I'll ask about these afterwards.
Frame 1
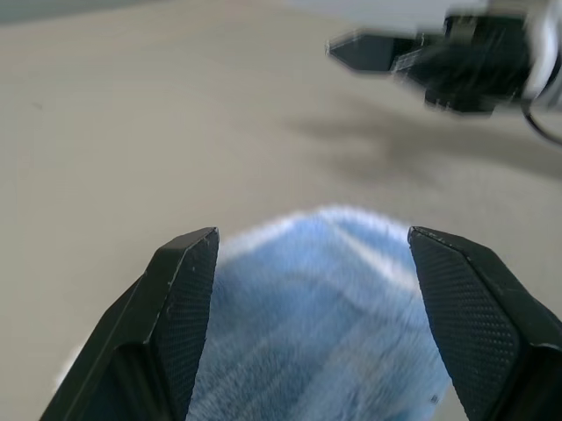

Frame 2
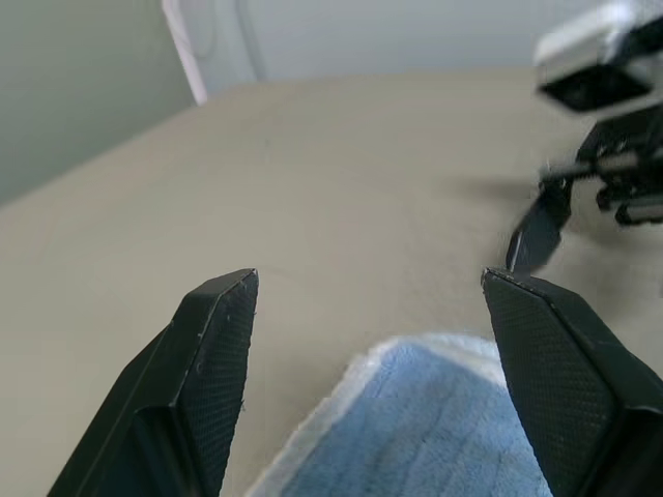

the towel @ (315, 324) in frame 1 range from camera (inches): 6.6
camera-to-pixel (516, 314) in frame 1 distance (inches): 2.4
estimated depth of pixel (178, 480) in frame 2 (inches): 2.5
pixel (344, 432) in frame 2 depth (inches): 7.0
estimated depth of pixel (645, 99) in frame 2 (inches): 8.2
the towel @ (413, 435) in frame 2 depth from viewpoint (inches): 6.7
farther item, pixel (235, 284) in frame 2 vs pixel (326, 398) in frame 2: pixel (326, 398) in frame 2
